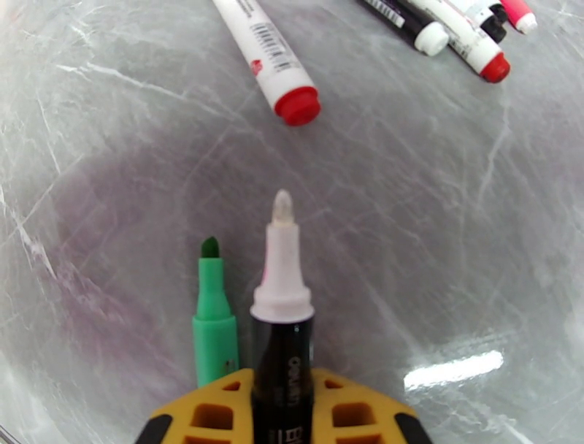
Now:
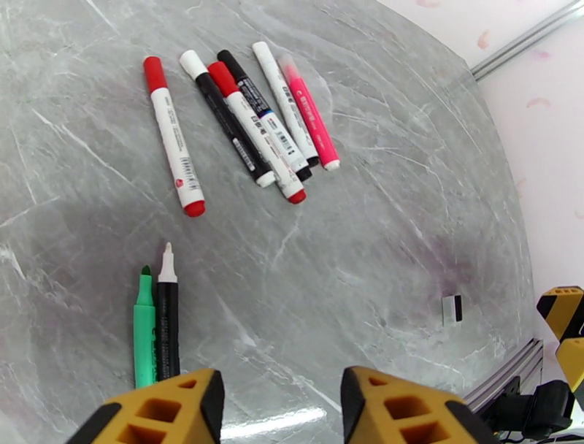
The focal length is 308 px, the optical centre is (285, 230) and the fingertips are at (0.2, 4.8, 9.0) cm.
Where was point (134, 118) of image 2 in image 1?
[180, 11]
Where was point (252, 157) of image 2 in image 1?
[394, 4]
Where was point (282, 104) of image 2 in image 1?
out of view
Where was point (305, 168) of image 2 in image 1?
[491, 20]
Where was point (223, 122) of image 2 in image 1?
out of view
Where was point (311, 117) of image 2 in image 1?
out of view
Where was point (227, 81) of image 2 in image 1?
out of view
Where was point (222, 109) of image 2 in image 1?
out of view
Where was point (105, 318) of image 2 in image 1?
[156, 333]
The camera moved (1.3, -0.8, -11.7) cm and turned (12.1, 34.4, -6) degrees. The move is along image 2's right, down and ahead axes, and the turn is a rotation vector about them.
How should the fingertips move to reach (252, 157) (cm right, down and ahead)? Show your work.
Match in image 1: (394, 4)
Lens distortion: too large to triangulate
Depth by eye ≈ 22.9 cm
Right of the camera = (x - centre x) · depth / focal length = (252 - 285) · 22.9 / 308 = -2.5 cm
Down from the camera = (y - centre y) · depth / focal length = (157 - 230) · 22.9 / 308 = -5.4 cm
From the fingertips = (right, down, depth) - fingertips = (-2.5, -5.4, 22.9) - (0.2, 4.8, 9.0) = (-2.7, -10.2, 13.9) cm
Between the fingers? no
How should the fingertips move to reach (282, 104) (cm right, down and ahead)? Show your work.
Match in image 1: out of view, so can't triangulate
Depth by eye ≈ 26.0 cm
Right of the camera ≈ -0.2 cm
Down from the camera ≈ -11.3 cm
From the fingertips = (right, down, depth) - fingertips = (-0.2, -11.3, 26.0) - (0.2, 4.8, 9.0) = (-0.4, -16.1, 17.0) cm
Between the fingers? no
